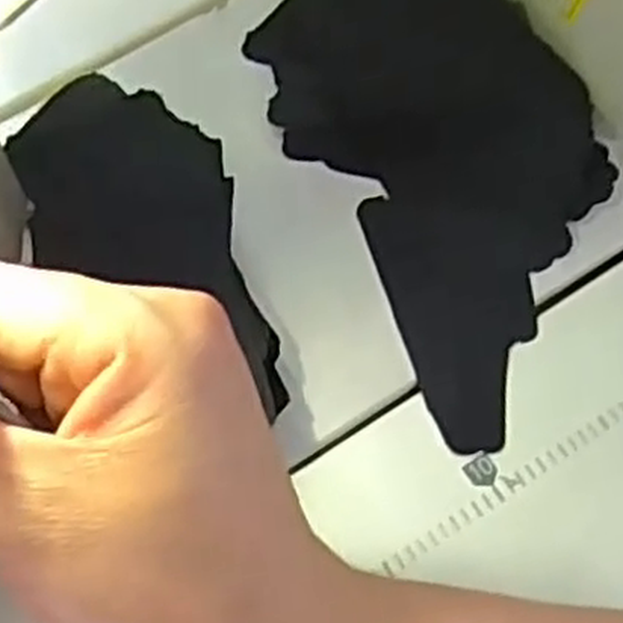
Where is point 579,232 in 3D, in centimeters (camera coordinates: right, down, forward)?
(10.7, -3.2, 41.1)

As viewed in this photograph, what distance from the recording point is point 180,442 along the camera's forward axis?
0.190 m

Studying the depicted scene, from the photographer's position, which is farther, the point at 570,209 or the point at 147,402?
the point at 570,209

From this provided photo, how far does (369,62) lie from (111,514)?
27.8 centimetres

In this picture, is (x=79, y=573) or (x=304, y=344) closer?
(x=79, y=573)

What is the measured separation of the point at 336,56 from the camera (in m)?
0.422

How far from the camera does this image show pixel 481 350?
397mm

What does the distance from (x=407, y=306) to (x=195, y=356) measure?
215 mm

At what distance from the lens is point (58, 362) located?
19.6 cm

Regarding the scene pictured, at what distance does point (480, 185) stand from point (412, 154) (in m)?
0.030

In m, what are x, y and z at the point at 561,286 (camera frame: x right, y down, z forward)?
(0.100, -0.010, 0.408)

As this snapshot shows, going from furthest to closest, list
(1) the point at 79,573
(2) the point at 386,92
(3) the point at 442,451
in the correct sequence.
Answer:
(2) the point at 386,92 > (3) the point at 442,451 > (1) the point at 79,573

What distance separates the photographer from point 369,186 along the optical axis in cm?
41.2

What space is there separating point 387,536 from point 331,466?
0.109 feet

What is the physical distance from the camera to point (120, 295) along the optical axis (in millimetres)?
198

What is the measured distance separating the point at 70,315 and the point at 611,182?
0.920ft

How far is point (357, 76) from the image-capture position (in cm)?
42.0

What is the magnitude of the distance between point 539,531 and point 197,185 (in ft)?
0.590

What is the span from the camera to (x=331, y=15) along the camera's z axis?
1.403ft

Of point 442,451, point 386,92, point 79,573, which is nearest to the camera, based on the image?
point 79,573

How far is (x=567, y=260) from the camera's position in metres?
0.409

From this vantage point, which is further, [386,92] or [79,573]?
[386,92]

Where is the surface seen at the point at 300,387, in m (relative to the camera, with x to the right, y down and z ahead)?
(-0.004, 0.029, 0.384)
